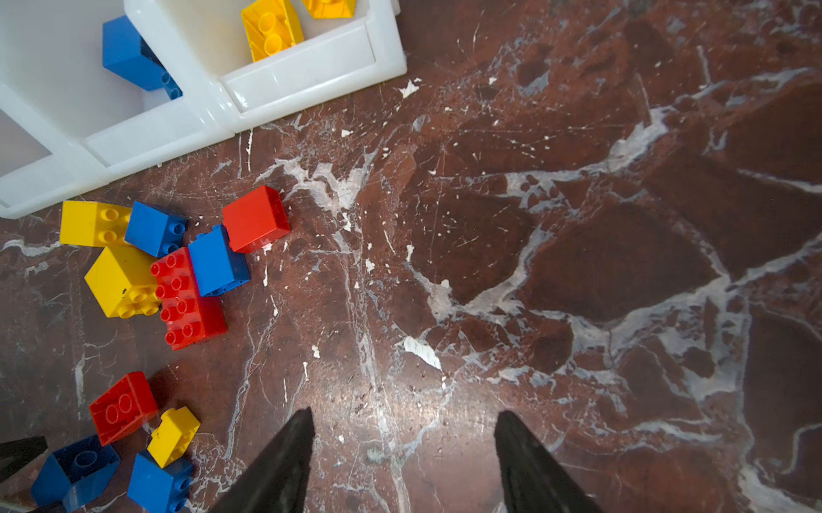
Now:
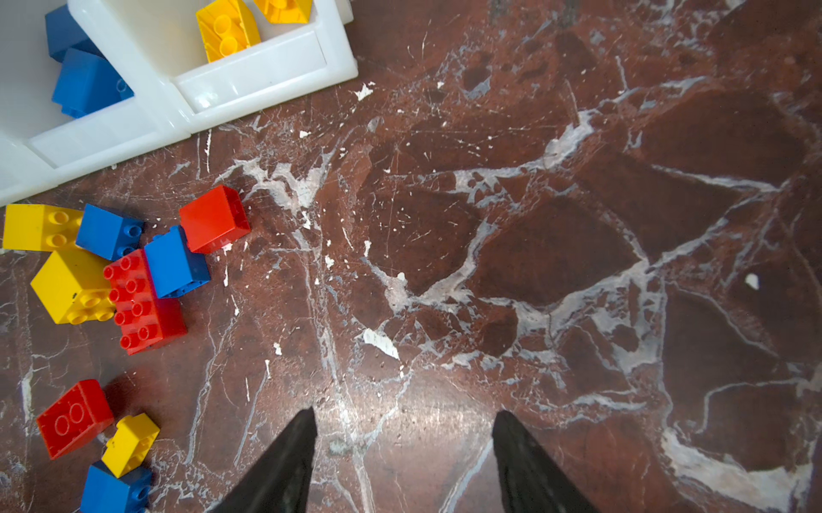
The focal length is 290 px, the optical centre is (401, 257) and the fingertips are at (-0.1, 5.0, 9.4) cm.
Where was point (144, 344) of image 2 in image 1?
[187, 341]
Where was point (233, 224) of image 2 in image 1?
[274, 224]
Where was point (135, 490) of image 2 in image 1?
[177, 481]
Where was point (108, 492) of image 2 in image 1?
[153, 481]
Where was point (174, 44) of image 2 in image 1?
[221, 43]
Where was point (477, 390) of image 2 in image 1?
[525, 408]
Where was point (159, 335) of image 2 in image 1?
[202, 333]
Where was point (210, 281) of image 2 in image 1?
[250, 280]
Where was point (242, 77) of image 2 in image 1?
[288, 75]
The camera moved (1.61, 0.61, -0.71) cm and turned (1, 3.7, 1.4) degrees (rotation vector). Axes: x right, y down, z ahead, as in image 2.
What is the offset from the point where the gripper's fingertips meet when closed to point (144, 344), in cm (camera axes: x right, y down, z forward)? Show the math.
Match in image 1: (187, 341)
Lens distortion: small
With the camera's turn undone = (187, 341) rotated by (-1, -3.7, -1.4) degrees = (158, 357)
Parallax in x = 158 - 144 = 14 px
Pixels from centre = 158 - 401 = -243 px
Depth = (focal length * move right - pixels from centre * move ahead) / parallax = (290 * 1.61 - (-243) * (-0.71)) / 14 = (466.9 - 172.53) / 14 = 294.37 / 14 = 21.0 cm
Right of the camera: about -18.7 cm
Down from the camera: about 5.9 cm
From the fingertips = (right, down, depth) - fingertips = (-18.7, 5.9, 21.0) - (-0.1, 5.0, 9.4) = (-18.6, 0.9, 11.6) cm
If I closed now, would that point be between the fingertips? no
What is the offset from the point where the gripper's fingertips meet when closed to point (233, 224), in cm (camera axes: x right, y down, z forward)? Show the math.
Match in image 1: (274, 224)
Lens distortion: small
With the camera's turn undone = (274, 224) rotated by (-1, -3.7, -1.4) degrees = (251, 232)
Parallax in x = 251 - 233 = 18 px
Pixels from centre = 251 - 401 = -150 px
Depth = (focal length * move right - pixels from centre * move ahead) / parallax = (290 * 1.61 - (-150) * (-0.71)) / 18 = (466.9 - 106.5) / 18 = 360.4 / 18 = 20.0 cm
Right of the camera = (x - centre x) * depth / focal length = (233 - 401) * 20.0 / 290 = -11.6 cm
Down from the camera = (y - centre y) * depth / focal length = (224 - 257) * 20.0 / 290 = -2.3 cm
From the fingertips = (right, down, depth) - fingertips = (-11.6, -2.3, 20.0) - (-0.1, 5.0, 9.4) = (-11.5, -7.3, 10.6) cm
If I closed now, would that point be between the fingertips? no
